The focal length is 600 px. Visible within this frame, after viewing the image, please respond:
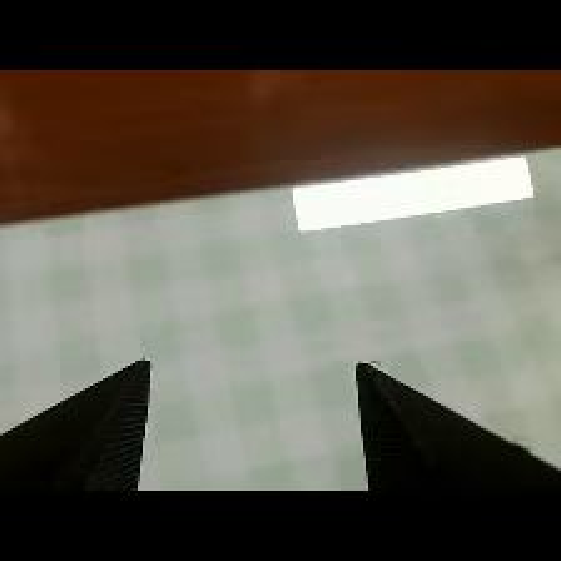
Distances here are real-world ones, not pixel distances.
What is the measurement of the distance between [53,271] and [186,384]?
17.8cm

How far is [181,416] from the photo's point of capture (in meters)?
0.551

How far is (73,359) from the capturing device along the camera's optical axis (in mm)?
565

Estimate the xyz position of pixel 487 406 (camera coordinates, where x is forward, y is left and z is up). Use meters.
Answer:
(0.581, -0.218, -0.113)

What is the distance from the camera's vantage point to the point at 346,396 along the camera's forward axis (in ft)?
1.882

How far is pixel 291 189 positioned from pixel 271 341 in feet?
0.618

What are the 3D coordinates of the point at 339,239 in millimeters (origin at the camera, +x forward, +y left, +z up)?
(649, -84, 55)

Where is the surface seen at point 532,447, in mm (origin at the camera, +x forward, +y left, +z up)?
(565, -254, -147)

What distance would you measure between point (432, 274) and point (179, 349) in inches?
10.96

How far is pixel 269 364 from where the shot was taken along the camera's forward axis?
1.906 feet

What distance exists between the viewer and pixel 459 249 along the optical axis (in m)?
0.658

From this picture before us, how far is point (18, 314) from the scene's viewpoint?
1.901 feet

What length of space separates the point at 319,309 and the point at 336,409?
0.104 meters

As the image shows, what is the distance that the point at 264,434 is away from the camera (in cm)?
55.1

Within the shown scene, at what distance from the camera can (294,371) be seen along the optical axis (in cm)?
58.0

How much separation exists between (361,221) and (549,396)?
0.260m

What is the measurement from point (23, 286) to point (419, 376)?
39.9 cm

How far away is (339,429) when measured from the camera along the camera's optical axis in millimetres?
559
